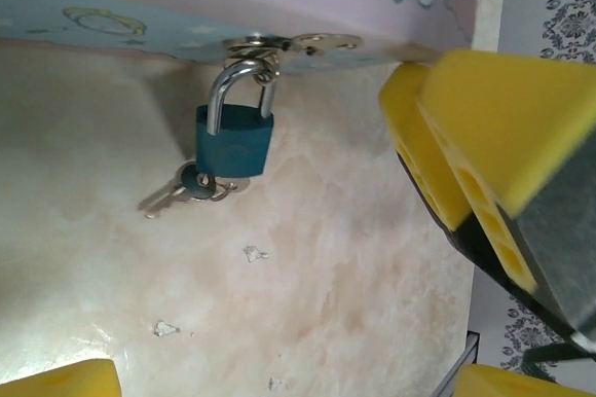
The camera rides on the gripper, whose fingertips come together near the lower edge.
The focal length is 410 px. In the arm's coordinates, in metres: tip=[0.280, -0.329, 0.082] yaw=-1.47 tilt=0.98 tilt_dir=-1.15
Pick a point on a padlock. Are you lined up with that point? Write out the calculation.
Padlock: pixel (234, 133)
Going straight down, the gripper lands at: (120, 316)
Offset right in the picture ≈ 0.029 m
Offset up in the picture ≈ 0.059 m
Picture right, in the arm's axes = (cos(yaw), sin(yaw)) = (cos(-1.47), sin(-1.47)) = (0.101, -0.995)
Picture up, in the arm's axes = (-sin(yaw), cos(yaw)) = (0.995, 0.101)
Move = offset right * picture right + offset up * picture up = 0.029 * (0.101, -0.995) + 0.059 * (0.995, 0.101) = (0.062, -0.023) m
Goal = tip + move = (0.280, -0.329) + (0.062, -0.023) = (0.342, -0.352) m
Distance to move = sqrt(0.062^2 + (-0.023)^2) = 0.066 m
Lined up (within 0.02 m)? 0.066 >= 0.02, so no
